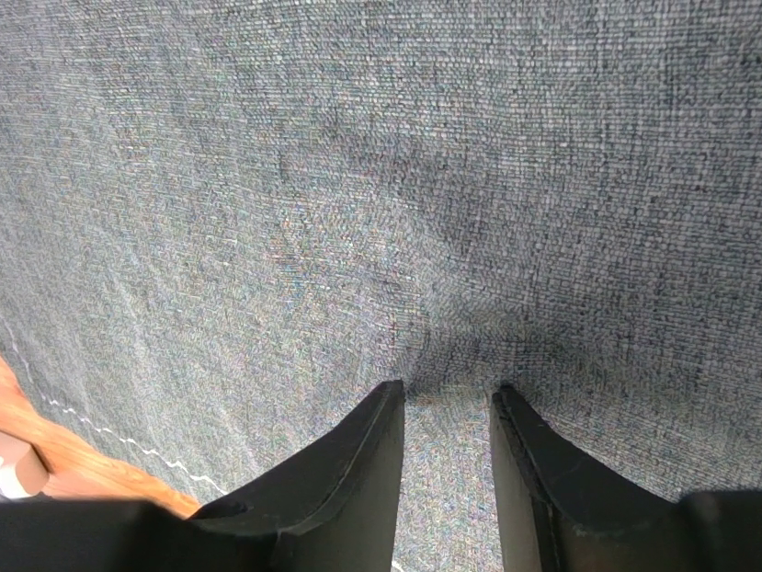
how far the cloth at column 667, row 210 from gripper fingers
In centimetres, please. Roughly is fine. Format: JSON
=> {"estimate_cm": 7}
